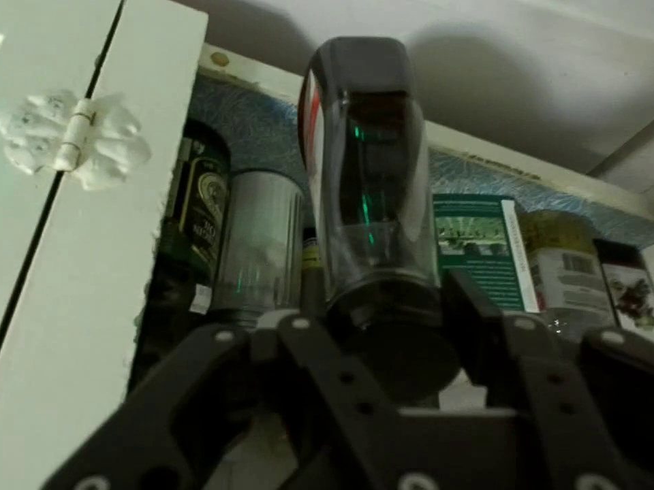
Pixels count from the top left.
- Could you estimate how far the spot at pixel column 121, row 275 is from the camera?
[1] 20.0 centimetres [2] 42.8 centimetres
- [1]
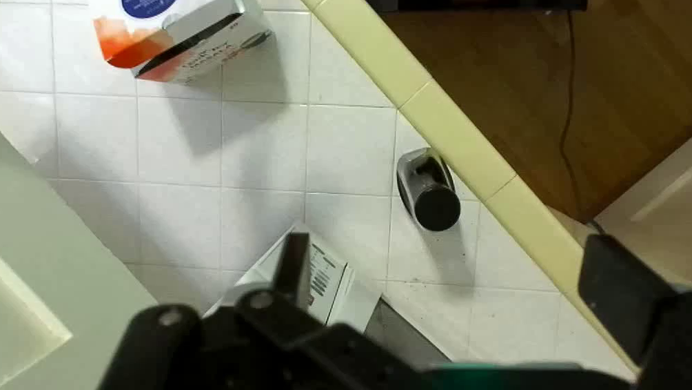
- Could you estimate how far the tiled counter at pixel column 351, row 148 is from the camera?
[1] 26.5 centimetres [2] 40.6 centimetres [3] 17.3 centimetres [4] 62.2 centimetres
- [4]
